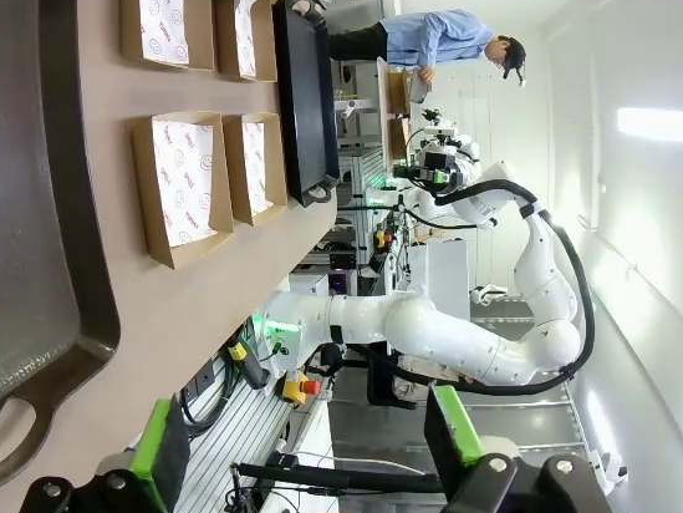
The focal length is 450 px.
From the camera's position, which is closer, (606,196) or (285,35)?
(285,35)

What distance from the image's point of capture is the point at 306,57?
0.853m

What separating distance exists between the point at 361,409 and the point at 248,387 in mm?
3865

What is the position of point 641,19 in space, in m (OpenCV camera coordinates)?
(2.241, -1.728, 2.474)

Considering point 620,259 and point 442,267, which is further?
point 620,259

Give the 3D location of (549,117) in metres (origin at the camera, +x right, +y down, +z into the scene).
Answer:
(2.229, -1.465, 4.316)

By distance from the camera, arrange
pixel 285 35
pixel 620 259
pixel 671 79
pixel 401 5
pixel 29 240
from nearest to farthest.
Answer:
pixel 29 240 < pixel 285 35 < pixel 671 79 < pixel 620 259 < pixel 401 5

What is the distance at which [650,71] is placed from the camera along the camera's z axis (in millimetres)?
2509

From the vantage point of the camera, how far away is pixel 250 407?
0.953m

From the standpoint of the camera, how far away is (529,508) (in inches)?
3.75

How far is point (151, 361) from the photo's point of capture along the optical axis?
40.8cm

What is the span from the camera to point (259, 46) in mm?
648

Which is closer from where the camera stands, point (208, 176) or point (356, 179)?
point (208, 176)

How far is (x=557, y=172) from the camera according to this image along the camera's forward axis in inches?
173.95

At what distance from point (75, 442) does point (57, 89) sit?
0.273 metres

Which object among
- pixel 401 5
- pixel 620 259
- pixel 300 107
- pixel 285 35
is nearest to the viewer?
pixel 285 35

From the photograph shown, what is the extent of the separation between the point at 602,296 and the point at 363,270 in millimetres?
2327

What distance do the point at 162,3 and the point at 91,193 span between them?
250mm

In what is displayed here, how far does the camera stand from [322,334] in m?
1.031

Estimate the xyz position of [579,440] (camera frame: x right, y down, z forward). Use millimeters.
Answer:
(2287, 1747, 3659)

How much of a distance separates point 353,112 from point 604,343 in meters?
2.947

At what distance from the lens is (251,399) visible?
0.963 m

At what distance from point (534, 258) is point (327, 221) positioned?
48.1cm
